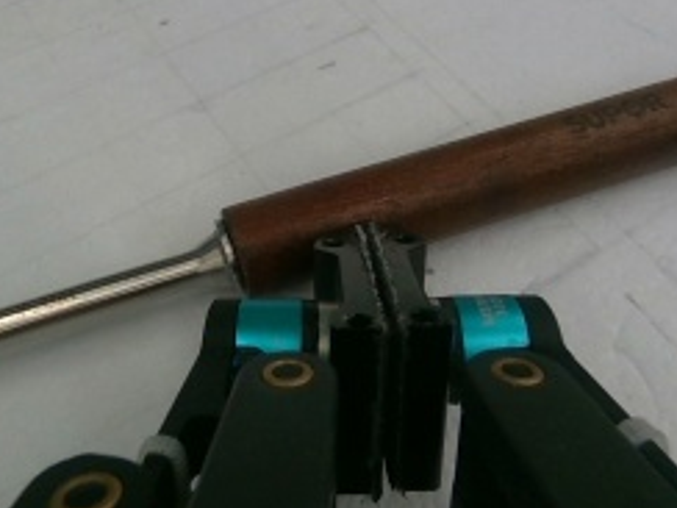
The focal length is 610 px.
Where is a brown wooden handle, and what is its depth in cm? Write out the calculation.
Location: (492, 176)
Endpoints: (509, 125), (534, 207)
Size in the image = sqrt((534 - 509)**2 + (207 - 125)**2) = 86 px
True size ~ 1.7 cm
Distance = focal length * true size / size in the image = 610 * 1.7 / 86 = 12.1 cm
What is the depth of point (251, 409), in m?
0.062
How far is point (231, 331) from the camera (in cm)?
8.1
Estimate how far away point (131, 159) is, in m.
0.130
